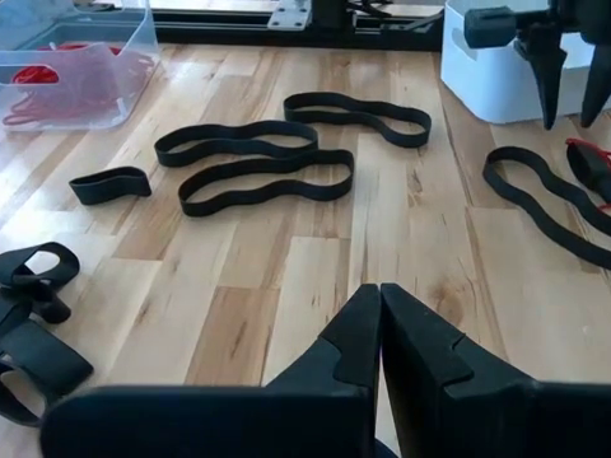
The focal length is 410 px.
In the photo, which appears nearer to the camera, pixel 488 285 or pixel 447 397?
pixel 447 397

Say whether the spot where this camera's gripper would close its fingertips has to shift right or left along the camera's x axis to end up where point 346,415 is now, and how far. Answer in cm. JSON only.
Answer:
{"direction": "left", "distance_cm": 1.7}

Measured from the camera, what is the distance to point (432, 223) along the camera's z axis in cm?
31.0

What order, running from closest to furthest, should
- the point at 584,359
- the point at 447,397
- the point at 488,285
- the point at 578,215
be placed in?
the point at 447,397 → the point at 584,359 → the point at 488,285 → the point at 578,215

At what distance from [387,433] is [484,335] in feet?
0.280

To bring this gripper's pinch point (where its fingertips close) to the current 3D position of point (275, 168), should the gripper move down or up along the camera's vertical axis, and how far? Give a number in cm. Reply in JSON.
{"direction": "up", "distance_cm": 7.2}

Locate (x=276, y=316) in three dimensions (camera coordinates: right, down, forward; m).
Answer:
(-0.017, 0.055, 0.262)

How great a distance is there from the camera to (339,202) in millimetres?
333

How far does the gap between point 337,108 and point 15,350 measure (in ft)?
1.095

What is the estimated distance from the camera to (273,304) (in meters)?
0.268

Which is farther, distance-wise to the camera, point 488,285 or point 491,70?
point 491,70

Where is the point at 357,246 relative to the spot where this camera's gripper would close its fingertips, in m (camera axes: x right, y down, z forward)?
(0.017, -0.007, 0.191)

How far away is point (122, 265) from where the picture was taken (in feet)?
0.985

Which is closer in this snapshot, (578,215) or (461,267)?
(461,267)

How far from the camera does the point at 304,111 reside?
0.415 meters

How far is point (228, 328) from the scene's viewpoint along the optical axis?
258 mm

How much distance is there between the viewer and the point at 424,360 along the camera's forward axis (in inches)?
2.55

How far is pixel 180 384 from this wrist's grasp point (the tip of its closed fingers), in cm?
16.9

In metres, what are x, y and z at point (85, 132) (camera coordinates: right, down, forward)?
(-0.213, -0.094, 0.424)

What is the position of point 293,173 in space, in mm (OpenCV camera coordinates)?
(-10, -48, 364)

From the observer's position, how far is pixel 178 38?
1.890 feet

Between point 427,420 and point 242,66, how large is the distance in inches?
20.35

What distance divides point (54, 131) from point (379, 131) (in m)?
0.320

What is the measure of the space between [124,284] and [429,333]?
0.850ft

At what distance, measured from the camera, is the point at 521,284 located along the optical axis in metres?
0.265

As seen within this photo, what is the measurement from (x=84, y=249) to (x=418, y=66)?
0.415 metres

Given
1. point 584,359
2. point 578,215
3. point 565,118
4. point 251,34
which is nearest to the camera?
point 584,359
